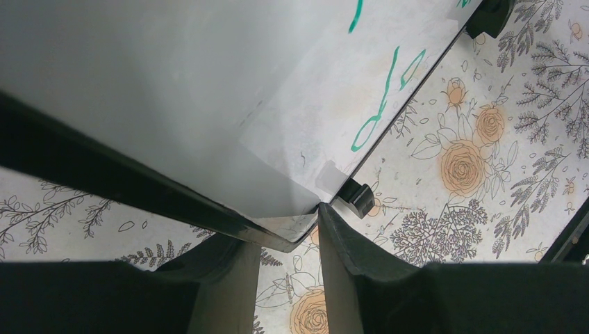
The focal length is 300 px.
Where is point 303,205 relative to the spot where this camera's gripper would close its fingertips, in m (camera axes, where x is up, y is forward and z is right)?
(0.004, -0.027, 0.005)

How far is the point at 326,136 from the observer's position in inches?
3.76

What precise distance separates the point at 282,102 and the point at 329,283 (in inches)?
2.79

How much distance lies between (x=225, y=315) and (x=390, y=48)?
0.09 metres

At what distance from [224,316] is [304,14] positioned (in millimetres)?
64

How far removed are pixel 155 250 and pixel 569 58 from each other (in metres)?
0.34

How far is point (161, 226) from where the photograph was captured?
166 mm

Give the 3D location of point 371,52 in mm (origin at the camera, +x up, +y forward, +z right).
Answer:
(33, 84, 21)

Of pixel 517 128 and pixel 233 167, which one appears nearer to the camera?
pixel 233 167

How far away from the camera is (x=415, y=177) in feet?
0.68

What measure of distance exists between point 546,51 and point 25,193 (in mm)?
367

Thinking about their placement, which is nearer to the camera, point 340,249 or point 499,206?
point 340,249

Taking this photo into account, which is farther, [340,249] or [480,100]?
[480,100]

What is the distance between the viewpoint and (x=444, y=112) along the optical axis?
214mm

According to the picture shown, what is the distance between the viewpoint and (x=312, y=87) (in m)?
0.07

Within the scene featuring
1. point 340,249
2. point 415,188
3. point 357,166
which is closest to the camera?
point 340,249

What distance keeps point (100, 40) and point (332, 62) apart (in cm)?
4.9

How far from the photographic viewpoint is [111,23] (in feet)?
0.10

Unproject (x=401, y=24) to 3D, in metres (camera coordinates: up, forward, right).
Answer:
(0.046, 0.093, 0.033)

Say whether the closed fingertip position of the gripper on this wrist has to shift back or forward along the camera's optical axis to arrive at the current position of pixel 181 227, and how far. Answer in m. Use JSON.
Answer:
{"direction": "forward", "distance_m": 0.020}

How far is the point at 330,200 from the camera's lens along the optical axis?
0.530ft

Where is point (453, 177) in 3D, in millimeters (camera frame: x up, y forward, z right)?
(-6, 216, 114)

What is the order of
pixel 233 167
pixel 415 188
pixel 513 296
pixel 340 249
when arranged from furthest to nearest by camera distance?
1. pixel 415 188
2. pixel 340 249
3. pixel 233 167
4. pixel 513 296

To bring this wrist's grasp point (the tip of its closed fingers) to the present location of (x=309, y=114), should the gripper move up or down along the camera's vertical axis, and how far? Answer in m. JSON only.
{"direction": "up", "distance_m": 0.033}

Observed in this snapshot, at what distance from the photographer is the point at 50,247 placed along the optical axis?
0.15 m

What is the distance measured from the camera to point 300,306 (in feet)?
0.61

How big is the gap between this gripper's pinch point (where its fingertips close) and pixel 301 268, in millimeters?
58
